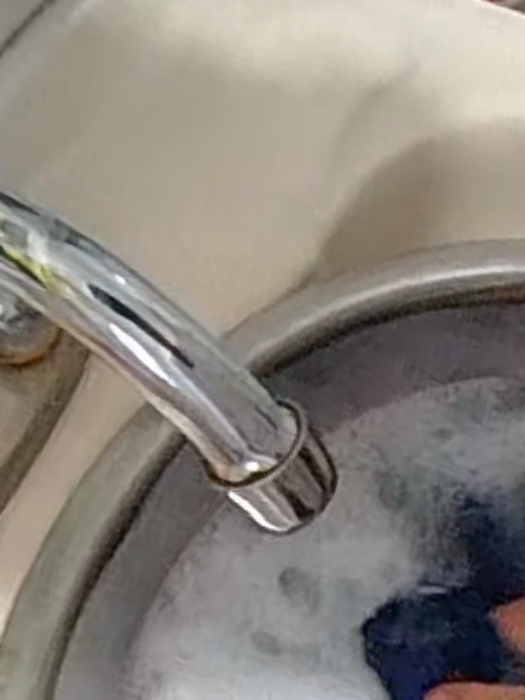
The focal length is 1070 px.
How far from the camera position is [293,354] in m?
0.439

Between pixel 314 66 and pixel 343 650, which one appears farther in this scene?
pixel 314 66

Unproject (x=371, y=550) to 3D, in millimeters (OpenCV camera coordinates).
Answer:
(46, 83, 458)

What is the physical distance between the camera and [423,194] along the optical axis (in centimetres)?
49.1

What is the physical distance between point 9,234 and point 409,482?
0.980ft

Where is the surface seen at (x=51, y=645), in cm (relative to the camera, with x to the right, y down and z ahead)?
(-7.1, 9.9, 38.2)

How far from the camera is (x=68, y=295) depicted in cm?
20.5

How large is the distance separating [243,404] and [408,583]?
0.849 feet

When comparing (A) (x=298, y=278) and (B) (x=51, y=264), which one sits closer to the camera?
(B) (x=51, y=264)

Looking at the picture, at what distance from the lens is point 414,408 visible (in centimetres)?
48.2

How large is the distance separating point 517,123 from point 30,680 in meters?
0.314

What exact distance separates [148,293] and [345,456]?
0.281m

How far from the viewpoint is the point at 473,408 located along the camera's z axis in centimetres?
48.1

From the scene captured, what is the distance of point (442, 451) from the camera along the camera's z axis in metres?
0.475

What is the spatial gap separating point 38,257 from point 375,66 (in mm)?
333

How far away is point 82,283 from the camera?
205 mm

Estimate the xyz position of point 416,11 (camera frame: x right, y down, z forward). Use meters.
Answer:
(0.075, -0.165, 0.506)

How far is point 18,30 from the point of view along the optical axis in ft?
1.485

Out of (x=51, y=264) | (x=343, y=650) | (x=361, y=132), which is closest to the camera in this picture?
(x=51, y=264)

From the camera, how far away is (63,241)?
20.6cm

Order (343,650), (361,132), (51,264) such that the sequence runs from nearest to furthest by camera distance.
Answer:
(51,264) < (343,650) < (361,132)

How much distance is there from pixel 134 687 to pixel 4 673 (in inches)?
3.01
